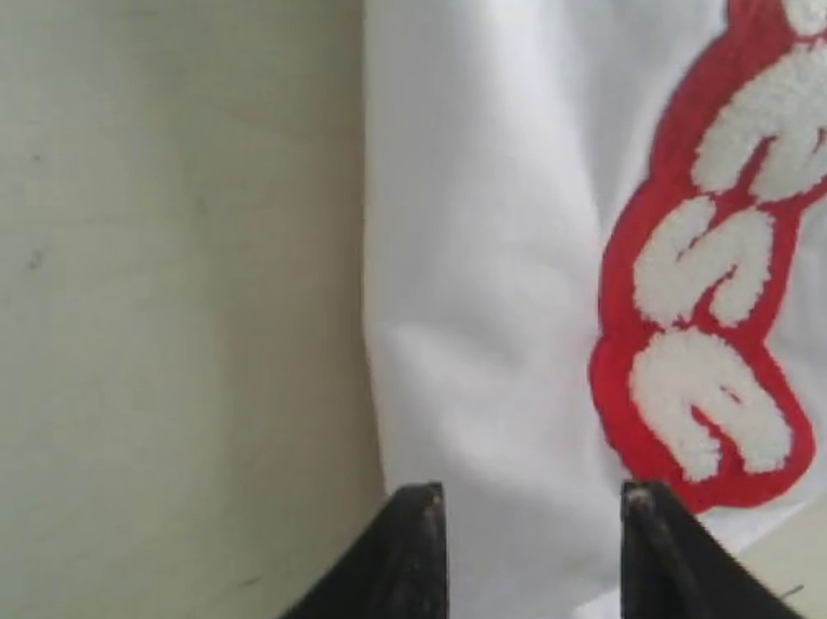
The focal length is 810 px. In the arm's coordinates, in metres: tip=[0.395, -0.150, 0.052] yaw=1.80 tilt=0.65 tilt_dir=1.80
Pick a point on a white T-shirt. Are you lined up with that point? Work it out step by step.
White T-shirt: pixel (694, 241)
Where the gripper would land, going straight down: (336, 387)
Error right in the picture ≈ 0.085 m
Error up in the picture ≈ 0.022 m
Picture right, in the arm's axes = (cos(yaw), sin(yaw)) = (cos(1.80), sin(1.80)) = (-0.227, 0.974)
Picture up, in the arm's axes = (-sin(yaw), cos(yaw)) = (-0.974, -0.227)
Move = error right * picture right + error up * picture up = 0.085 * (-0.227, 0.974) + 0.022 * (-0.974, -0.227) = (-0.041, 0.078) m
New position = tip + move = (0.395, -0.150) + (-0.041, 0.078) = (0.354, -0.072) m
Distance to move = sqrt((-0.041)^2 + 0.078^2) = 0.088 m
Lined up (within 0.02 m)? 0.088 >= 0.02, so no
